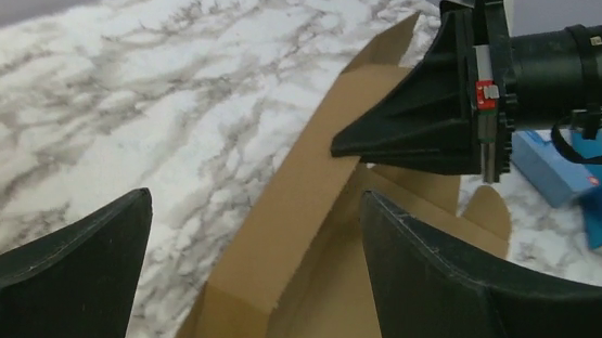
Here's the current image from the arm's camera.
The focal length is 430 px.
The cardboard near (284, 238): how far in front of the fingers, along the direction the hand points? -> approximately 0.021 metres
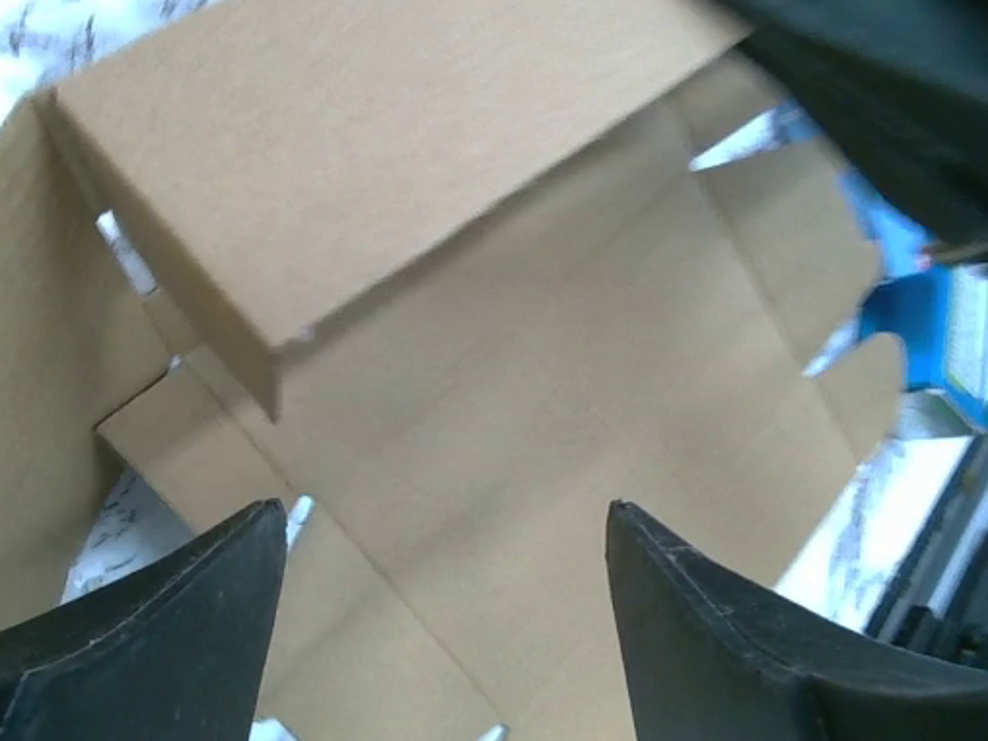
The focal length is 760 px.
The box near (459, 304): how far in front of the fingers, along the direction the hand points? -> approximately 0.089 metres
